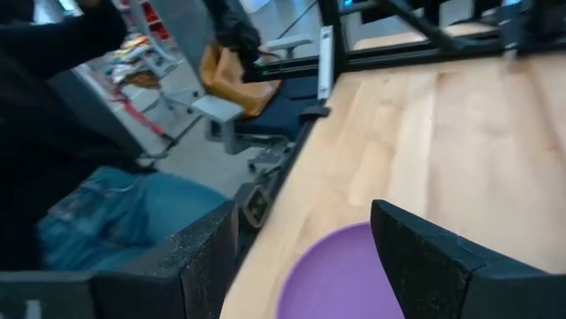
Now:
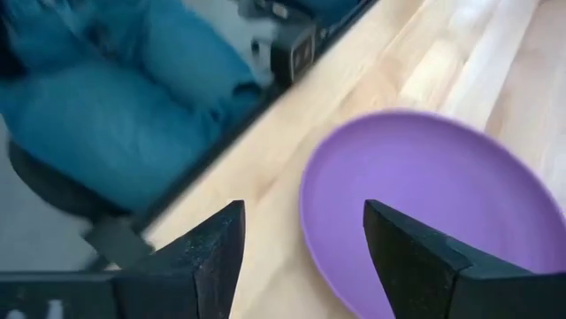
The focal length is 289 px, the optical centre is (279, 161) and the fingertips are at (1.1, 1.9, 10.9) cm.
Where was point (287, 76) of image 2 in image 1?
[252, 226]
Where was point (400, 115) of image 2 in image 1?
[348, 231]
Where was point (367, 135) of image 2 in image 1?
[325, 258]
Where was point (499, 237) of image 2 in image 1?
out of view
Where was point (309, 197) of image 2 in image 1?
out of view
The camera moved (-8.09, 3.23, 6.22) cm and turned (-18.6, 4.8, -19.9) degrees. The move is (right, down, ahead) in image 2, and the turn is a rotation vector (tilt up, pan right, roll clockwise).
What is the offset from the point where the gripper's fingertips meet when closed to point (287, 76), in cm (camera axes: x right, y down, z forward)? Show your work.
Match in image 1: (252, 226)
Lens distortion: small
With the camera's turn undone = (252, 226) rotated by (18.6, -4.8, 19.9) degrees = (224, 116)
Parallax in x = 224 - 287 = -63 px
Pixels from centre = 224 - 279 = -55 px
Depth = (focal length * move right - pixels from centre * move ahead) / parallax = (289 * (-8.09) - (-55) * 6.22) / (-63) = (-2338.01 - (-342.1)) / (-63) = -1995.91 / (-63) = 31.7 cm
Right of the camera = (x - centre x) * depth / focal length = (287 - 279) * 31.7 / 289 = 0.9 cm
Down from the camera = (y - centre y) * depth / focal length = (76 - 161) * 31.7 / 289 = -9.3 cm
From the fingertips = (right, down, depth) - fingertips = (0.9, -9.3, 31.7) - (1.1, 1.9, 10.9) = (-0.2, -11.2, 20.8) cm
Is that point where the fingertips would close? no
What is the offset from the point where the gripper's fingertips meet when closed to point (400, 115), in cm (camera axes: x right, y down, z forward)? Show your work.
Match in image 1: (348, 231)
Lens distortion: small
With the camera's turn undone = (348, 231) rotated by (18.6, -4.8, 19.9) degrees = (311, 151)
Parallax in x = 311 - 400 = -89 px
Pixels from centre = 311 - 279 = 32 px
Depth = (focal length * move right - pixels from centre * move ahead) / parallax = (289 * (-8.09) - 32 * 6.22) / (-89) = (-2338.01 - 199.04) / (-89) = -2537.05 / (-89) = 28.5 cm
Right of the camera = (x - centre x) * depth / focal length = (400 - 279) * 28.5 / 289 = 11.9 cm
Down from the camera = (y - centre y) * depth / focal length = (115 - 161) * 28.5 / 289 = -4.5 cm
From the fingertips = (right, down, depth) - fingertips = (11.9, -4.5, 28.5) - (1.1, 1.9, 10.9) = (10.8, -6.4, 17.6) cm
Is that point where the fingertips would close? no
